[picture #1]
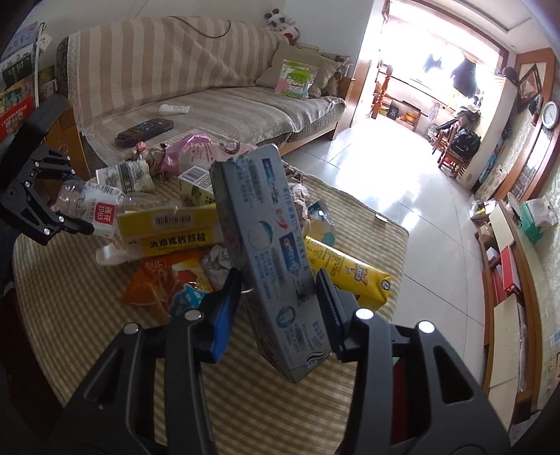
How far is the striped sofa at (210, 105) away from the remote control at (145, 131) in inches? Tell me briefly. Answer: Close to 16 in.
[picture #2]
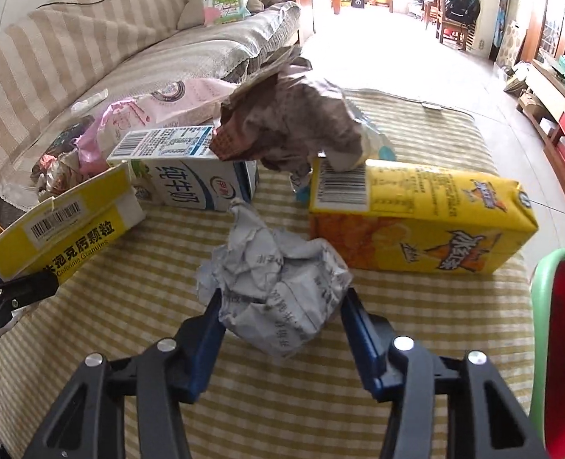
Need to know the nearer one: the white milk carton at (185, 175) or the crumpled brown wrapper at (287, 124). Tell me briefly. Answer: Going with the crumpled brown wrapper.
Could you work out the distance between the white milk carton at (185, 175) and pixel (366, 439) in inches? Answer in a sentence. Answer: The distance is about 7 in.
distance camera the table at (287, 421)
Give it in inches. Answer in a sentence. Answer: The table at (287, 421) sits about 4 in away.
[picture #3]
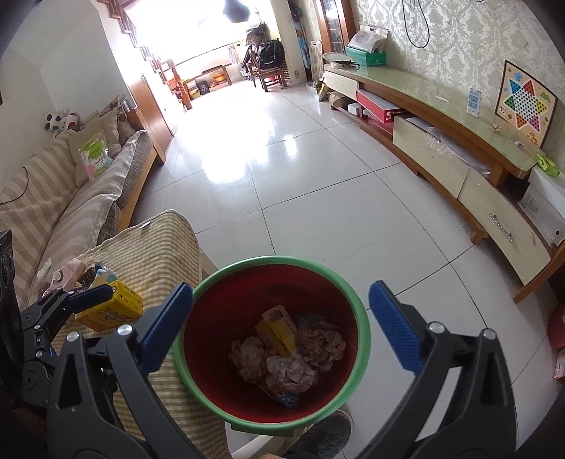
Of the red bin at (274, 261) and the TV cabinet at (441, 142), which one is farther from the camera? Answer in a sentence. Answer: It's the TV cabinet.
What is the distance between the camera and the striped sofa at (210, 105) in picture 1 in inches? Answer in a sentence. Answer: It's 33 in away.
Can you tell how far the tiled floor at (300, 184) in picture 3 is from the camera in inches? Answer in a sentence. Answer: It's about 42 in away.
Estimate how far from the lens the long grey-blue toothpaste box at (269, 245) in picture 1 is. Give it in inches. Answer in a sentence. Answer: The long grey-blue toothpaste box at (269, 245) in picture 1 sits about 4 in away.
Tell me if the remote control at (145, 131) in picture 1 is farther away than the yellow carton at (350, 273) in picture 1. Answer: Yep
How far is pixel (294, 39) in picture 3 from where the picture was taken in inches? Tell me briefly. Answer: Estimated at 80 in.
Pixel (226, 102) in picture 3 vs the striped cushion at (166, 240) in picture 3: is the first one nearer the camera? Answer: Nope
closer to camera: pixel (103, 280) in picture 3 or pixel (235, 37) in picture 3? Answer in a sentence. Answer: Pixel (103, 280) in picture 3 is closer.
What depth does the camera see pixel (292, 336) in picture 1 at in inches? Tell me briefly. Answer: Somewhere near 4 in.
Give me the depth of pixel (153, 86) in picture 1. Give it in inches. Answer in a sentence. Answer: The camera is 29 in from pixel (153, 86) in picture 1.
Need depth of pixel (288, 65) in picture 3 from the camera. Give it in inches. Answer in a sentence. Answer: Pixel (288, 65) in picture 3 sits about 89 in away.
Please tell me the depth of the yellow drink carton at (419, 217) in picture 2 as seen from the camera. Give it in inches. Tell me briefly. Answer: Depth: 4 in.
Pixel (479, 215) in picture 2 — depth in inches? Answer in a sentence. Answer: It's 4 in away.
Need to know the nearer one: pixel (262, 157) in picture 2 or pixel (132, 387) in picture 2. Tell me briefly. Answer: Going with pixel (132, 387) in picture 2.
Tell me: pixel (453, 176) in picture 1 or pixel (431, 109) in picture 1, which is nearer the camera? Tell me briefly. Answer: Closer: pixel (453, 176) in picture 1
